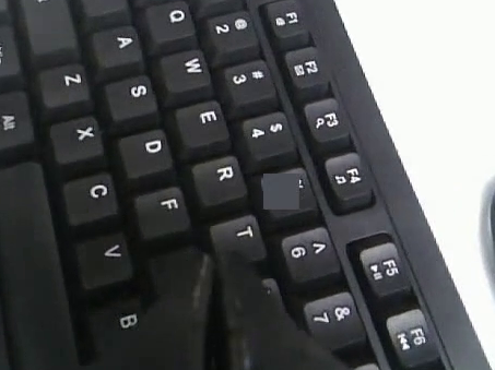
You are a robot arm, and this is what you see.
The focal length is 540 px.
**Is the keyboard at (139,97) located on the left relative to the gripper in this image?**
yes

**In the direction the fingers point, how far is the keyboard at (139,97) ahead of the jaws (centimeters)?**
6.2 centimeters

